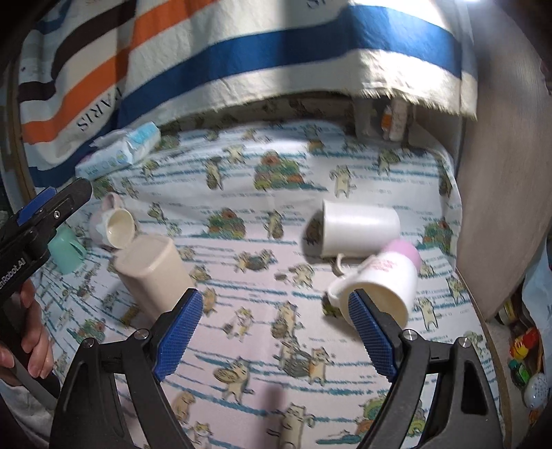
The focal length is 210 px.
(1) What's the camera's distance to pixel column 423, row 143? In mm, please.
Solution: ~262 mm
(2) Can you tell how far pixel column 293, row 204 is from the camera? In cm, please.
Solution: ~33.5 cm
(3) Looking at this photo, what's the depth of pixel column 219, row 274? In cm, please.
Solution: ~29.5 cm
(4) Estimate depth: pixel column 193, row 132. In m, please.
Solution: ~0.375 m
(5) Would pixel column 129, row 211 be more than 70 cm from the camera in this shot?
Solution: no
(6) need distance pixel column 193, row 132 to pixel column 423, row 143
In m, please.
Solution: ~0.432 m
